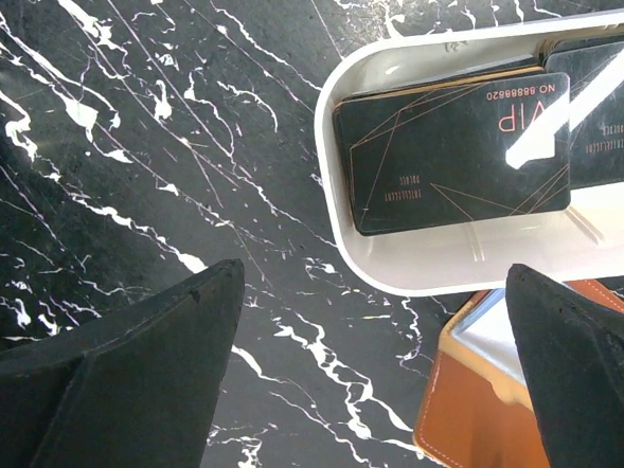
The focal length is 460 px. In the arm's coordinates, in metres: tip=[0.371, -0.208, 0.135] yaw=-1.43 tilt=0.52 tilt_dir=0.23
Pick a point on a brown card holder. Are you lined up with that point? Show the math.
Brown card holder: pixel (476, 425)
Where the gripper would land: (379, 224)
Error right in the picture ≈ 0.054 m
Error up in the picture ≈ -0.133 m
Picture right, in the arm's axes = (cos(yaw), sin(yaw)) = (cos(-1.43), sin(-1.43)) = (0.140, -0.990)
Picture up, in the arm's axes = (-sin(yaw), cos(yaw)) = (0.990, 0.140)
Move = error right × picture right + error up × picture up = 0.054 × (0.140, -0.990) + (-0.133) × (0.990, 0.140) = (-0.124, -0.072) m
New position = tip + move = (0.371, -0.208) + (-0.124, -0.072) = (0.247, -0.280) m
Length of the move = √((-0.124)² + (-0.072)²) = 0.143 m
Lined up (within 0.02 m)? 0.143 ≥ 0.02, so no
